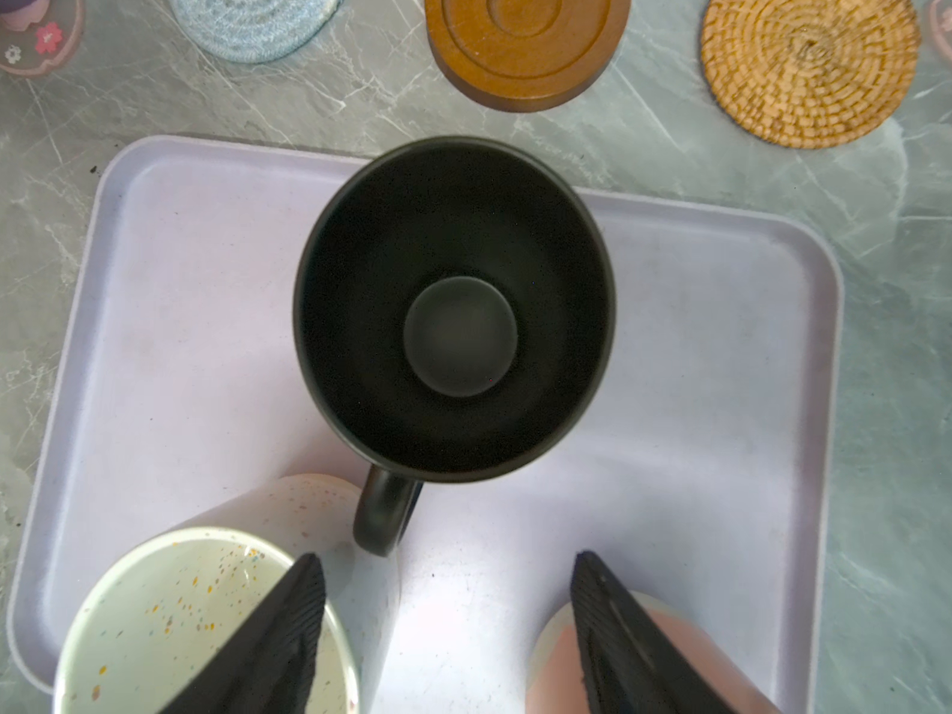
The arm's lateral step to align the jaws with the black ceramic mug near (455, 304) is 0.006 m to the right.
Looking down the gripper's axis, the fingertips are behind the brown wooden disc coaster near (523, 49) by 0.196 m.
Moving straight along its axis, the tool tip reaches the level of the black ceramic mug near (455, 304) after 0.125 m.
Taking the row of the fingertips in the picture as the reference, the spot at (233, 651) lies below it.
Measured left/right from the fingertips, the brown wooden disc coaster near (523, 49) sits 0.043 m to the right.
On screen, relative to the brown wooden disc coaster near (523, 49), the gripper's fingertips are lower.
